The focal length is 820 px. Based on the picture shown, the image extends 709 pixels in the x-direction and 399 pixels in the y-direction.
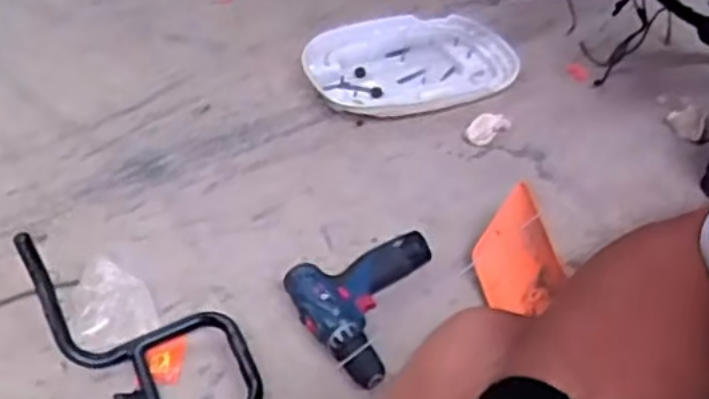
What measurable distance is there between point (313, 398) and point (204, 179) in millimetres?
430

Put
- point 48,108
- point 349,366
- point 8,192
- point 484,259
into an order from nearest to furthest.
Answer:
point 349,366
point 484,259
point 8,192
point 48,108

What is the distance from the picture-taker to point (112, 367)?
3.163ft

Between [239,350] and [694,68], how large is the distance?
1.072 meters

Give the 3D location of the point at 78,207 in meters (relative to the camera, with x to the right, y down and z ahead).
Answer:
(-0.401, 0.011, 1.200)

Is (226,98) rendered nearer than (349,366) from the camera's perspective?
No

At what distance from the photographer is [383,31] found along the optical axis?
5.279 feet

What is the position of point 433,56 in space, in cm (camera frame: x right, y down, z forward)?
(15.2, -27.6, 156.7)

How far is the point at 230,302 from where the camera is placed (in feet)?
3.498

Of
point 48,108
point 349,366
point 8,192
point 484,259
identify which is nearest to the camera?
point 349,366

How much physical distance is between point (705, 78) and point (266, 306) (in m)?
0.969

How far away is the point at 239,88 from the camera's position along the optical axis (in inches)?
57.84

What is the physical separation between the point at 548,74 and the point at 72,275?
893 millimetres

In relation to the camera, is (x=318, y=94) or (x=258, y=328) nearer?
(x=258, y=328)

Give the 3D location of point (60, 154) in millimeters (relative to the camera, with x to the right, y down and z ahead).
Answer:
(-462, -72, 1298)

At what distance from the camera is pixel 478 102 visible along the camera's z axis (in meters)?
1.412

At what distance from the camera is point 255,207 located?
1.185 metres

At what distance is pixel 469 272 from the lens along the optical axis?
1.052 meters

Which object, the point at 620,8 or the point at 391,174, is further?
the point at 620,8

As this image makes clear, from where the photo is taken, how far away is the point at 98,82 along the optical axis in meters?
1.443

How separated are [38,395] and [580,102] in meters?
0.965

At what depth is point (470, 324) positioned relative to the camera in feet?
1.375

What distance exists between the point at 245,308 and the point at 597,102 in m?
0.752
